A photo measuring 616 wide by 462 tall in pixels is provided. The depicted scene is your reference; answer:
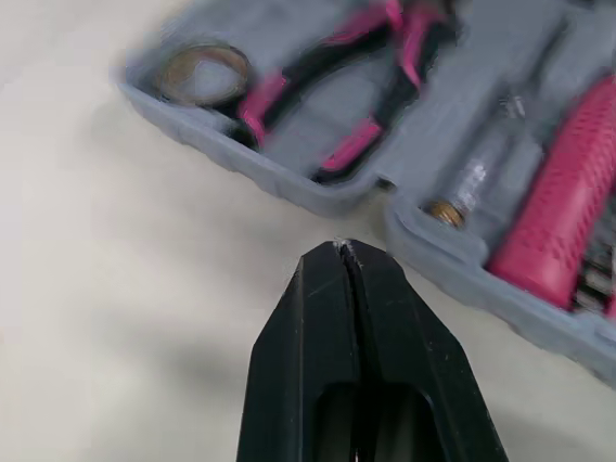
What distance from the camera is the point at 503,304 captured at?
12.9cm

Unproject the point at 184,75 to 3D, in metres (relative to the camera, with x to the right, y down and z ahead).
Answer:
(-0.054, -0.069, 0.185)

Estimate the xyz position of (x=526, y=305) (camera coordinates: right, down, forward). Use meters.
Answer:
(0.063, 0.022, 0.125)

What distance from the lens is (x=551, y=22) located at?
193 millimetres

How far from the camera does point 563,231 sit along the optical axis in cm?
13.4

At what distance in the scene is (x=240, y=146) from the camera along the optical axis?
6.33 inches

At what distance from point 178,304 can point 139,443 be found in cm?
4.2

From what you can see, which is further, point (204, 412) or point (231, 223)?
point (231, 223)

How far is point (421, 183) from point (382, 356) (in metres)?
0.10

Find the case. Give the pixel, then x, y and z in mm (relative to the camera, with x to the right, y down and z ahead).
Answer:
(261, 171), at (-17, -22, 159)

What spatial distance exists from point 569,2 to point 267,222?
0.18 metres

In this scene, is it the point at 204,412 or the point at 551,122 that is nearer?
the point at 204,412

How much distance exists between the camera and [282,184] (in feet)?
0.52

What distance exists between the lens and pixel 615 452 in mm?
121

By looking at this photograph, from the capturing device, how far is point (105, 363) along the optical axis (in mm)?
134

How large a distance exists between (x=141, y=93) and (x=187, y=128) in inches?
1.05

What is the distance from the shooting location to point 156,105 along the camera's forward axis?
171 millimetres

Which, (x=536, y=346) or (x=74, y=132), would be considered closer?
(x=536, y=346)
